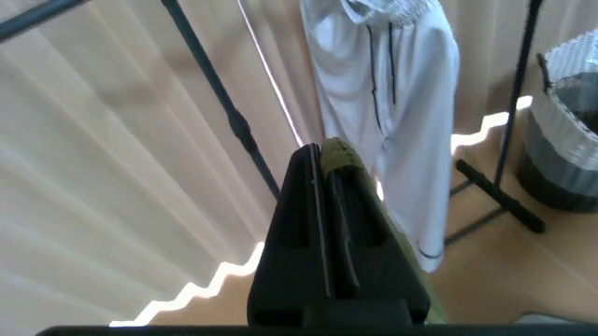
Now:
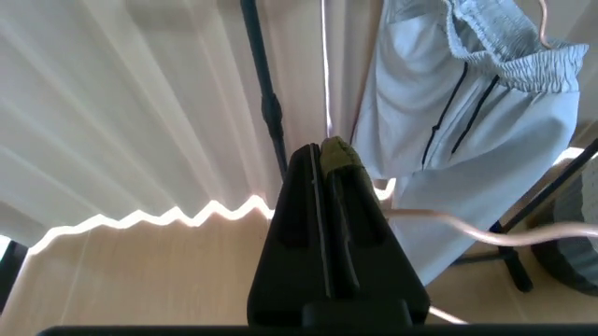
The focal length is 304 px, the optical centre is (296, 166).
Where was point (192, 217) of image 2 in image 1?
[206, 286]
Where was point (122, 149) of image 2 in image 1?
[122, 233]
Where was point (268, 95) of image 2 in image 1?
[232, 113]
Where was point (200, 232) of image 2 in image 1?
[220, 301]
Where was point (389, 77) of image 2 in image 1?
[329, 76]
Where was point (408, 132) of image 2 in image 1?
[362, 112]
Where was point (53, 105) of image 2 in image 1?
[49, 208]
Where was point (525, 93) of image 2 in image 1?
[412, 25]
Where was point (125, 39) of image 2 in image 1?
[102, 123]
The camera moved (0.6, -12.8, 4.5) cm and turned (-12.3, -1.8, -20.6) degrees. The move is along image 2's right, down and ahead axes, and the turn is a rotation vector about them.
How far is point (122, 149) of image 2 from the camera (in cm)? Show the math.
Same point in image 1: (122, 233)
Lens distortion: small
Without the rotation = (122, 233) rotated by (12.3, 1.8, 20.6) degrees = (134, 105)
Disparity in y = 105 - 149 = -44 px
Pixels from centre = 105 - 166 = -61 px
Depth = (focal length × move down - pixels from centre × move ahead) / disparity = (304 × (-12.8) - (-61) × 4.5) / (-44) = (-3891.2 - (-274.5)) / (-44) = -3616.7 / (-44) = 82.2 cm
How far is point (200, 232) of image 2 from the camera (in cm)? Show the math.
Same point in image 1: (220, 301)
Lens distortion: small
Without the rotation = (220, 301) rotated by (12.3, 1.8, 20.6) degrees = (205, 199)
Disparity in y = 199 - 232 = -33 px
Pixels from centre = 199 - 166 = 33 px
Depth = (focal length × move down - pixels from centre × move ahead) / disparity = (304 × (-12.8) - 33 × 4.5) / (-33) = (-3891.2 - 148.5) / (-33) = -4039.7 / (-33) = 122.4 cm
